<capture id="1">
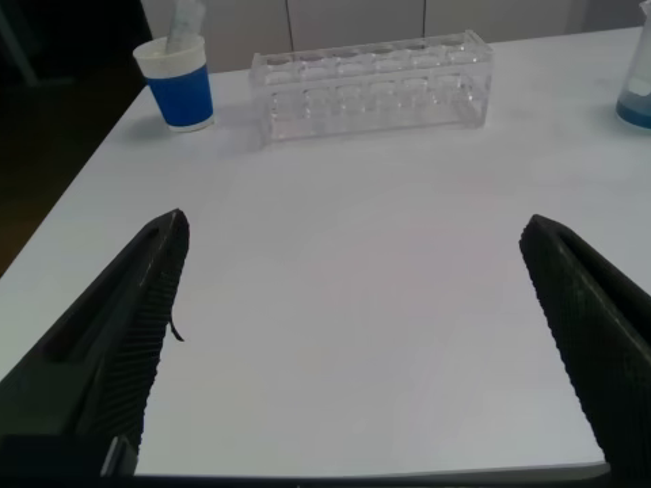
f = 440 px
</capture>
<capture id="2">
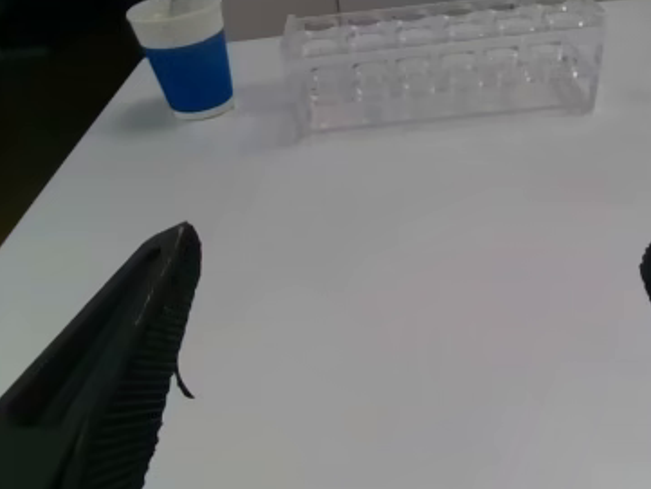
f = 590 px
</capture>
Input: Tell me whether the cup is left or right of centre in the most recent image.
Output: left
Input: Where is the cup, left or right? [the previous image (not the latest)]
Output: left
